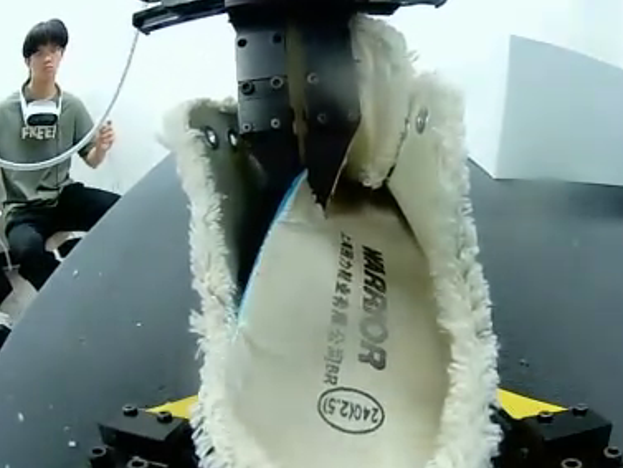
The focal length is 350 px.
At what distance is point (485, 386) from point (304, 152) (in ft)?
0.336

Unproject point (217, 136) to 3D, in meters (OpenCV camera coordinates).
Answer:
(-0.034, -0.035, 0.118)

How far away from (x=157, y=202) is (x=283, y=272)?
24.9 centimetres

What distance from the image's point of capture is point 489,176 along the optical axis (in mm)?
302

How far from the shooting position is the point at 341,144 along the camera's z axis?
0.427 ft

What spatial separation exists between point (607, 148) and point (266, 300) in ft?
1.287

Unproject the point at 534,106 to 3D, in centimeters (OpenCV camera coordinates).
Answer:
(19.9, -12.5, 25.8)

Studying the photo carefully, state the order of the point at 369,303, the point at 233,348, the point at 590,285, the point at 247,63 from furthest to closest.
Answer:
the point at 590,285 > the point at 247,63 > the point at 369,303 > the point at 233,348

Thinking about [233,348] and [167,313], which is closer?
[233,348]

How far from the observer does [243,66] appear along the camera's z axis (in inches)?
5.06

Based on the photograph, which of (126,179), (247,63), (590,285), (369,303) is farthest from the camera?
(126,179)

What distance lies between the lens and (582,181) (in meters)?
0.292

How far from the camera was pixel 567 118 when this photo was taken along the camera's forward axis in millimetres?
260

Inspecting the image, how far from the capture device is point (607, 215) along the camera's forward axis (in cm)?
22.7

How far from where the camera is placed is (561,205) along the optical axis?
0.797ft

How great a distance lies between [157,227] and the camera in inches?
10.16

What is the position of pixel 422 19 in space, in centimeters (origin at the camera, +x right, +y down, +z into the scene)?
(40.7, -88.3, 116.3)

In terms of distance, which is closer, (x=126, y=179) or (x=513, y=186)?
(x=513, y=186)

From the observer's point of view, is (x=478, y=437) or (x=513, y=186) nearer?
(x=478, y=437)

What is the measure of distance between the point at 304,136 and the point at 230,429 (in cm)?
10.5

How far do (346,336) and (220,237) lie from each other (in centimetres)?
4.4

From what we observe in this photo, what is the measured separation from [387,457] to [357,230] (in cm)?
7.9

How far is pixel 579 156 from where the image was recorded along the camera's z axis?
27.9 cm
